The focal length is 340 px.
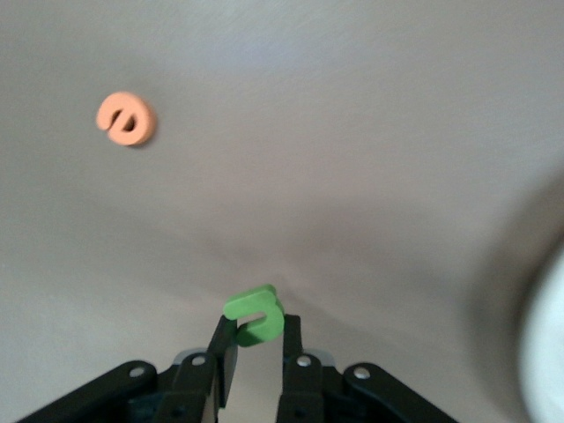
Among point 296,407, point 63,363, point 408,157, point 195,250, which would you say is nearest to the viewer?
point 296,407

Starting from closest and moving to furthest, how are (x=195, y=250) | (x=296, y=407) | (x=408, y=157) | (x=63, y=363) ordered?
1. (x=296, y=407)
2. (x=408, y=157)
3. (x=195, y=250)
4. (x=63, y=363)

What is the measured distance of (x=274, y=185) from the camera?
0.18 m

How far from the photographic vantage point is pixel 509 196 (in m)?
0.17

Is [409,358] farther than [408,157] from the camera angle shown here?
Yes

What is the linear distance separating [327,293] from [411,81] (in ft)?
0.39

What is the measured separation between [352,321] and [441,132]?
11.2cm

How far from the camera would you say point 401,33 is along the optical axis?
0.512ft

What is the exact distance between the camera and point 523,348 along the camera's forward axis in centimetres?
16.5

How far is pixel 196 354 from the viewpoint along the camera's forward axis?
0.12 meters

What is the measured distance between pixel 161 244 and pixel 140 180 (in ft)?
0.12

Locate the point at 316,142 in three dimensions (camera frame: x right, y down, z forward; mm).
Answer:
(16, -36, 172)

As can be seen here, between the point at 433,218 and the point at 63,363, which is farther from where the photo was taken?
the point at 63,363

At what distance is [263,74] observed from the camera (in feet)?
0.55

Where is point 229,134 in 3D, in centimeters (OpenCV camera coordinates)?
(-2.8, -4.0, 17.5)

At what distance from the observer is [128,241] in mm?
196

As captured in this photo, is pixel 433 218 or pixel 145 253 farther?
pixel 145 253

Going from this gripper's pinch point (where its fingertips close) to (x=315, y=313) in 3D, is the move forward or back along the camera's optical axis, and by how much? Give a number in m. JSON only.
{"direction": "forward", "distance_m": 0.032}

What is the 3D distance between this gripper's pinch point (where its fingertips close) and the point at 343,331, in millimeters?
56

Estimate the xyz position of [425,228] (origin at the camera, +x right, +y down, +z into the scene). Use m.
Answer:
(0.073, 0.008, 0.177)

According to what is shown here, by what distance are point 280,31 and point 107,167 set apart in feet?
0.38

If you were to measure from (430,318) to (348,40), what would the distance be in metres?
0.15

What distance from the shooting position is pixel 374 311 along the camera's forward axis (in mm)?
191

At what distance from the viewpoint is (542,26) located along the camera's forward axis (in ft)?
0.49

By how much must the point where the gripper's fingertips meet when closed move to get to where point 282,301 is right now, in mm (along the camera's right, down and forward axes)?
(10, -9, 32)

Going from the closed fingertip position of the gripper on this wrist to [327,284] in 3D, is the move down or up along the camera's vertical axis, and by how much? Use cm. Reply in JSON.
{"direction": "up", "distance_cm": 2.0}

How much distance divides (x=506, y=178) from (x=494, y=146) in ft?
0.06
